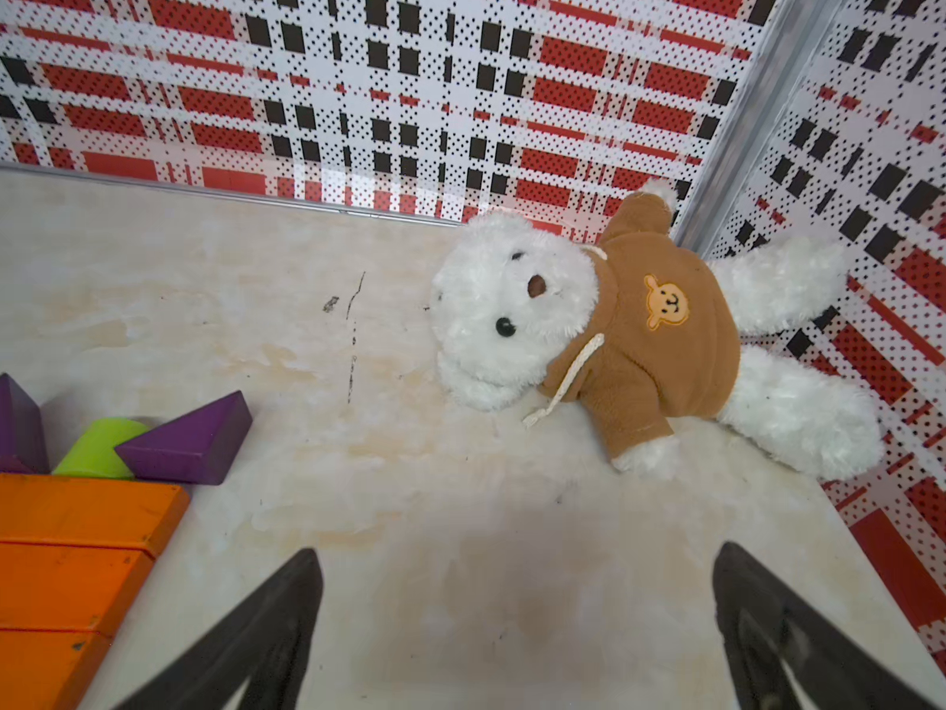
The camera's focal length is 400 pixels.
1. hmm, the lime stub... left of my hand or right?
left
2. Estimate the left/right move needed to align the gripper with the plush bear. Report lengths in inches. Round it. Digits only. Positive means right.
+3
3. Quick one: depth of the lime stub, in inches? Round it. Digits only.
8
